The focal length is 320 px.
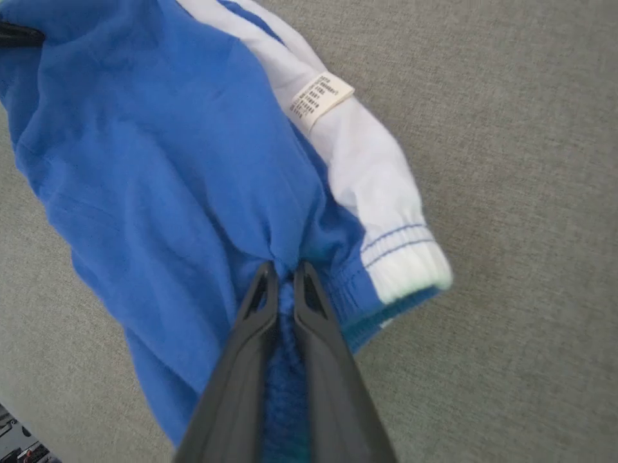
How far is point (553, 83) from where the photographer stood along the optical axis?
171 mm

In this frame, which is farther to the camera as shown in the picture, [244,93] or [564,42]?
[564,42]

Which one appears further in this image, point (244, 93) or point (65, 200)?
point (65, 200)

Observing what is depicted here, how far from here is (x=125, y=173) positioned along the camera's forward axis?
6.74 inches

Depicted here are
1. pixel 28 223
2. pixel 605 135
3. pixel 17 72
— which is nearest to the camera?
pixel 605 135

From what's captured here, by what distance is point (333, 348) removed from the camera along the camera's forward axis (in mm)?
71

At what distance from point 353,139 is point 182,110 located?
0.10 m

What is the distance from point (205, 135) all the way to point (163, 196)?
1.52 inches

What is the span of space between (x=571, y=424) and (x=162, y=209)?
0.21m

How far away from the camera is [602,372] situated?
140mm

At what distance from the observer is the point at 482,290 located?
0.15 m

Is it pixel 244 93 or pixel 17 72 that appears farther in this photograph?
pixel 17 72

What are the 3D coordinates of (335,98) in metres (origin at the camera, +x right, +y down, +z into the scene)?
(0.011, -0.060, 0.143)

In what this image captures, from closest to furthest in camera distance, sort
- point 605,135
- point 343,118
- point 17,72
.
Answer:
1. point 343,118
2. point 605,135
3. point 17,72

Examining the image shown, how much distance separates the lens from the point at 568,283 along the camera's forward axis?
0.15 metres

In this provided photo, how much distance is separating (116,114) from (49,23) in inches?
2.70

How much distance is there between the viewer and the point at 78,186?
0.567 feet

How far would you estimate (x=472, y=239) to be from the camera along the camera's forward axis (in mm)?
159

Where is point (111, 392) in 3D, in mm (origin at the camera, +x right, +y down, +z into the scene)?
(-124, 101, 189)

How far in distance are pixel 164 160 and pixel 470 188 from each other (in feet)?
0.51

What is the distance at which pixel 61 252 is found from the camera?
206 mm

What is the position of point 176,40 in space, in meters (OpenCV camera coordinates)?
(-0.078, -0.112, 0.179)

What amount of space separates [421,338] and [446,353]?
0.01 meters
